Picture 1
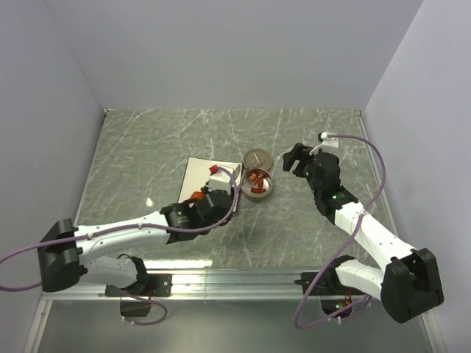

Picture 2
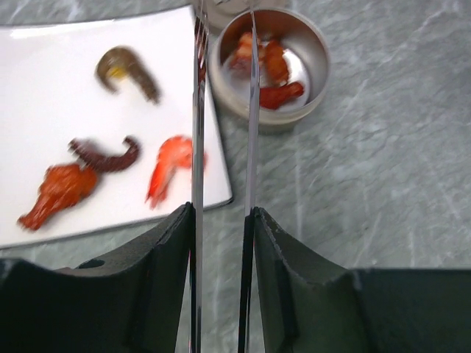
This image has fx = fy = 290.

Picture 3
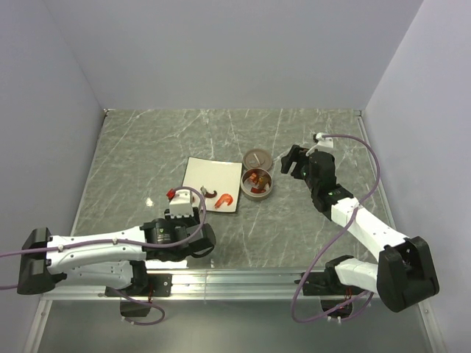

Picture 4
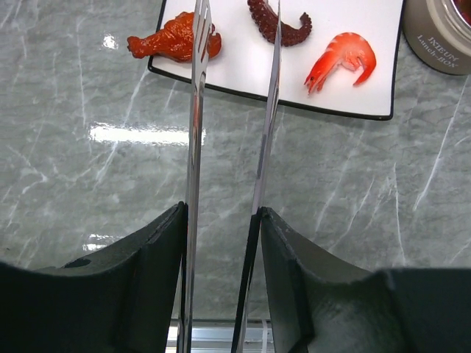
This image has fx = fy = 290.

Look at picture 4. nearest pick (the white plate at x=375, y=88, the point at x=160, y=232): the point at x=160, y=232
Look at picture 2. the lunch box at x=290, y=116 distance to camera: 265 mm
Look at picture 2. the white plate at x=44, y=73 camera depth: 281 mm
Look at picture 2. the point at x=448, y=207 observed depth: 320 mm
